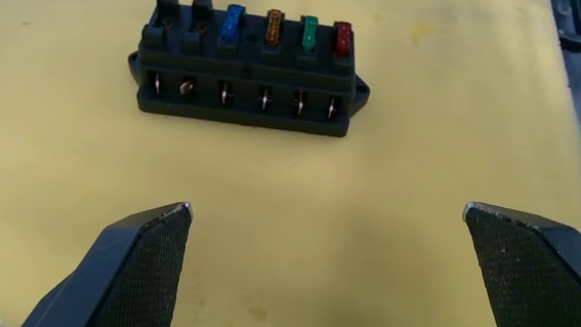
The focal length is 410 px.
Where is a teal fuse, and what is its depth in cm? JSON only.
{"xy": [308, 21], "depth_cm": 17.2}
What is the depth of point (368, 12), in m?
0.24
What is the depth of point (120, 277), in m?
0.06
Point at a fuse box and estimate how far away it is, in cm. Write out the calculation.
Location: (232, 66)
Edge pixels: (242, 123), (257, 15)
Size in pixels = sqrt((257 - 242)**2 + (123 - 15)**2) = 109 px
True size ~ 4.8 cm
Depth = focal length * true size / size in pixels = 410 * 4.8 / 109 = 18.1 cm
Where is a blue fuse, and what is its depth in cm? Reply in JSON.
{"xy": [234, 14], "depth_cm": 17.0}
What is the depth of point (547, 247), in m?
0.07
